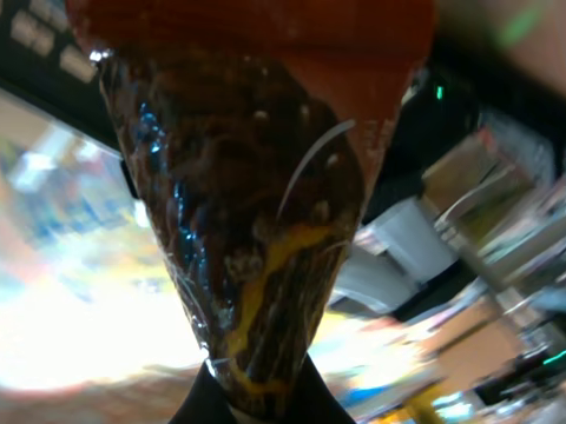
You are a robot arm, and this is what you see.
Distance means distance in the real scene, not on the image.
The spot at pixel 122,271 lies at a distance from the spot at pixel 396,382 of about 3.13 m.
Seen from the camera, of the spot at pixel 363,362 and the spot at pixel 122,271 the further one is the spot at pixel 363,362.
The spot at pixel 48,343 and the spot at pixel 234,349 sit about 1.46 m from each other.
Of the spot at pixel 234,349 and the spot at pixel 41,329, the one nearer the lens is the spot at pixel 234,349.
The image puts the spot at pixel 396,382 at a depth of 3.53 m.
The straight-line distance between the spot at pixel 363,362 and the spot at pixel 41,329 is 2.67 m.
